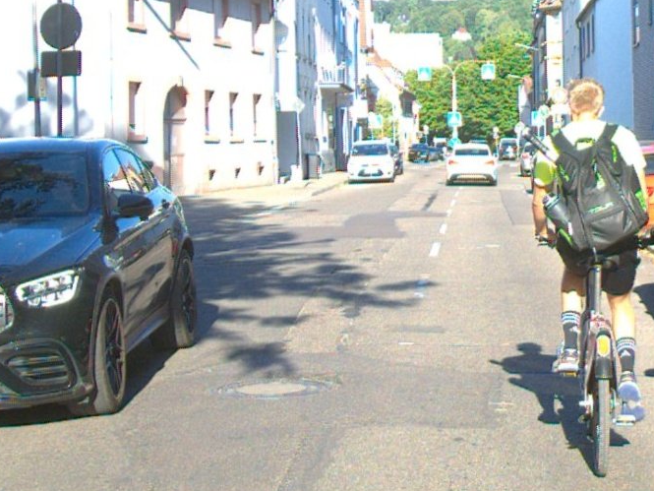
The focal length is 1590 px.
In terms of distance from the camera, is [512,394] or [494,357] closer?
[512,394]

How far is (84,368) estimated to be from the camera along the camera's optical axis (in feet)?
31.2

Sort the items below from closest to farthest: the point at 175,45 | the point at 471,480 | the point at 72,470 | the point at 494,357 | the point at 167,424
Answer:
the point at 471,480, the point at 72,470, the point at 167,424, the point at 494,357, the point at 175,45

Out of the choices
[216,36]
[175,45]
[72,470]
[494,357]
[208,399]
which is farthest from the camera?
[216,36]

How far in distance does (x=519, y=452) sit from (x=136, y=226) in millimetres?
3430

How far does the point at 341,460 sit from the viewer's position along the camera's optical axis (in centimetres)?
789

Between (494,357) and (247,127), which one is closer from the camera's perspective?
(494,357)

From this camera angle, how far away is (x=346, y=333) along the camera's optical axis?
13.1 m

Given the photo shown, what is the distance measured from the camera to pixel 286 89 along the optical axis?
197ft

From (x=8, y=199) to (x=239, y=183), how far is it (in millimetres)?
41751

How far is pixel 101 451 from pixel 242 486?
1.24 meters

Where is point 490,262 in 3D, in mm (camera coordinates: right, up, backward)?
(2078, -207, -20193)

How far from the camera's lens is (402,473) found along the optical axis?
7626mm

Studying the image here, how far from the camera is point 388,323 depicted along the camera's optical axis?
1391 cm

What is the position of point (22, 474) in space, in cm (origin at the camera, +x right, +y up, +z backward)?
(-146, -104, -782)

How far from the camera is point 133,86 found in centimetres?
4496

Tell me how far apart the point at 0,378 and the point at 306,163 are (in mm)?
58253

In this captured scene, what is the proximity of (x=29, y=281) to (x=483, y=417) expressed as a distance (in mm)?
2721

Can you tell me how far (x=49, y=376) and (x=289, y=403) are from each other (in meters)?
1.41

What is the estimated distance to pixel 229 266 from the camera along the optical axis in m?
20.7

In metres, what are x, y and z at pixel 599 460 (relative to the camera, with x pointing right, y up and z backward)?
(1.33, -1.00, -7.77)

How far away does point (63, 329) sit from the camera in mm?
9384

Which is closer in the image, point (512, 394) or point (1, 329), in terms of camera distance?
point (1, 329)
